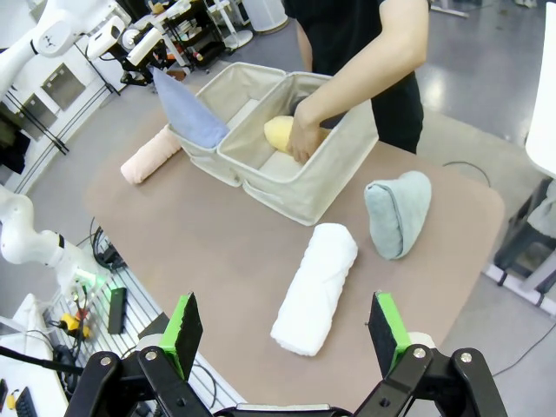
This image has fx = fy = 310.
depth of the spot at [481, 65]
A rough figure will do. 1.9 meters
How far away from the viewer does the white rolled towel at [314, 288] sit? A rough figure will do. 0.5 meters
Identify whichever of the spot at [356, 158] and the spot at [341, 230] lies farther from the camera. the spot at [356, 158]
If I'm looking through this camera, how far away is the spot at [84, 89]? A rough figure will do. 3.4 meters
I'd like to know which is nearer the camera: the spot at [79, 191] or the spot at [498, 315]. the spot at [498, 315]
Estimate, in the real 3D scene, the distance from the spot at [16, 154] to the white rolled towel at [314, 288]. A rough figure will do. 4.4 meters
